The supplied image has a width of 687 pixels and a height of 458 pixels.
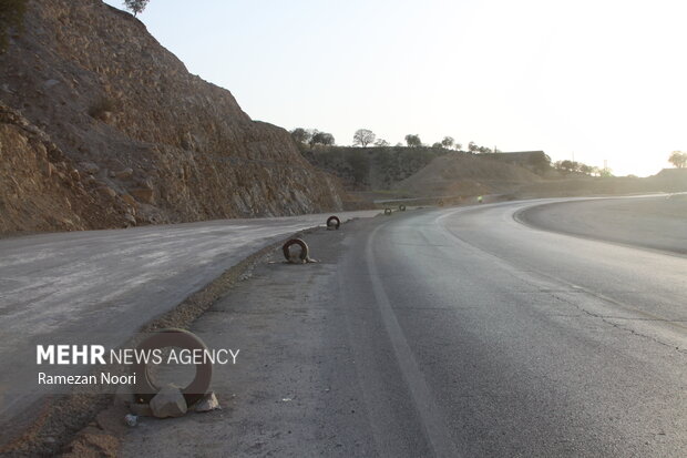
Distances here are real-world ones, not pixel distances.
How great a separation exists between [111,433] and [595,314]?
7.13 m

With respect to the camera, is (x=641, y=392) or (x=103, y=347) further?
(x=103, y=347)

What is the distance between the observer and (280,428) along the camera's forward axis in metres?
4.63

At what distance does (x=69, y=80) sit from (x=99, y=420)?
3770 centimetres

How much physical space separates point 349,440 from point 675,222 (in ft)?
134

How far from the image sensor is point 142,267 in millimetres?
13750

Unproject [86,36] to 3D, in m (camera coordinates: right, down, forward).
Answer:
(-17.96, -13.50, 44.09)

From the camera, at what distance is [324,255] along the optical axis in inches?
719

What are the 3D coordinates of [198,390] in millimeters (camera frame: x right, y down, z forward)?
(-1183, 1323, 5152)

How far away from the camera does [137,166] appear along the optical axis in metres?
37.8

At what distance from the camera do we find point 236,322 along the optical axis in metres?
8.43

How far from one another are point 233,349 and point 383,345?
5.49 feet

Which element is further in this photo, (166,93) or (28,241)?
(166,93)

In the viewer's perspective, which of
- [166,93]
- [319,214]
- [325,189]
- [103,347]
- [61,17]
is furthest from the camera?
[325,189]

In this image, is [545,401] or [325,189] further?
[325,189]

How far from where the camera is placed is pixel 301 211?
6338 centimetres

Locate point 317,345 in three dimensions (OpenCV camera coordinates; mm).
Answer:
(-296, 1322, 7156)

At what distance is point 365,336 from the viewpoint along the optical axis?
7535 millimetres

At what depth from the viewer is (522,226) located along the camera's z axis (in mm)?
36969

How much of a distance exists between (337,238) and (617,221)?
25.4 m

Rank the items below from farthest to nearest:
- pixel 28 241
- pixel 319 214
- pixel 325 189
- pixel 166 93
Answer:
pixel 325 189
pixel 319 214
pixel 166 93
pixel 28 241

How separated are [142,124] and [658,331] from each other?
40874 mm

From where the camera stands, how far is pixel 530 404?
16.8 ft
